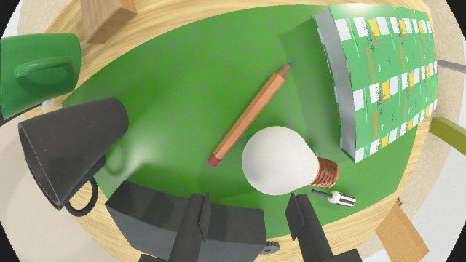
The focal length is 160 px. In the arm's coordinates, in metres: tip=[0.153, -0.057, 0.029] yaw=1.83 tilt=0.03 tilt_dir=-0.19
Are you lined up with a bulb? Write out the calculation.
Bulb: pixel (285, 163)
Going straight down, the gripper lands at: (248, 180)
Error right in the image ~ 0.019 m
Error up in the image ~ 0.029 m
Image right, in the arm's axes = (cos(yaw), sin(yaw)) = (cos(1.83), sin(1.83)) = (-0.256, 0.967)
Image up, in the arm's axes = (-sin(yaw), cos(yaw)) = (-0.967, -0.256)
Move = error right * image right + error up * image up = 0.019 * (-0.256, 0.967) + 0.029 * (-0.967, -0.256) = (-0.033, 0.011) m
Target = tip + move = (0.153, -0.057) + (-0.033, 0.011) = (0.120, -0.046) m
Length of the move = sqrt((-0.033)**2 + 0.011**2) = 0.035 m
Lined up (within 0.02 m)? 0.035 >= 0.02, so no
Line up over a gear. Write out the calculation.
Gear: pixel (272, 247)
Going straight down, the gripper lands at: (248, 180)
Error right in the image ~ 0.054 m
Error up in the image ~ -0.174 m
Image right, in the arm's axes = (cos(yaw), sin(yaw)) = (cos(1.83), sin(1.83)) = (-0.256, 0.967)
Image up, in the arm's axes = (-sin(yaw), cos(yaw)) = (-0.967, -0.256)
Move = error right * image right + error up * image up = 0.054 * (-0.256, 0.967) + (-0.174) * (-0.967, -0.256) = (0.154, 0.097) m
Target = tip + move = (0.153, -0.057) + (0.154, 0.097) = (0.307, 0.040) m
Length of the move = sqrt(0.154**2 + 0.097**2) = 0.182 m
Lined up already (within 0.02 m)? 0.182 >= 0.02, so no
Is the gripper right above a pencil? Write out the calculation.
Pencil: pixel (249, 115)
Going straight down, the gripper lands at: (248, 180)
Error right in the image ~ -0.001 m
Error up in the image ~ 0.046 m
Image right, in the arm's axes = (cos(yaw), sin(yaw)) = (cos(1.83), sin(1.83)) = (-0.256, 0.967)
Image up, in the arm's axes = (-sin(yaw), cos(yaw)) = (-0.967, -0.256)
Move = error right * image right + error up * image up = -0.001 * (-0.256, 0.967) + 0.046 * (-0.967, -0.256) = (-0.044, -0.013) m
Target = tip + move = (0.153, -0.057) + (-0.044, -0.013) = (0.109, -0.070) m
Length of the move = sqrt((-0.044)**2 + (-0.013)**2) = 0.046 m
Lined up (within 0.02 m)? 0.046 >= 0.02, so no
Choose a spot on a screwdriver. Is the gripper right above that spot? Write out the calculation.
Screwdriver: pixel (337, 198)
Going straight down, the gripper lands at: (248, 180)
Error right in the image ~ 0.113 m
Error up in the image ~ -0.050 m
Image right, in the arm's axes = (cos(yaw), sin(yaw)) = (cos(1.83), sin(1.83)) = (-0.256, 0.967)
Image up, in the arm's axes = (-sin(yaw), cos(yaw)) = (-0.967, -0.256)
Move = error right * image right + error up * image up = 0.113 * (-0.256, 0.967) + (-0.050) * (-0.967, -0.256) = (0.019, 0.122) m
Target = tip + move = (0.153, -0.057) + (0.019, 0.122) = (0.172, 0.065) m
Length of the move = sqrt(0.019**2 + 0.122**2) = 0.123 m
Lined up (within 0.02 m)? 0.123 >= 0.02, so no
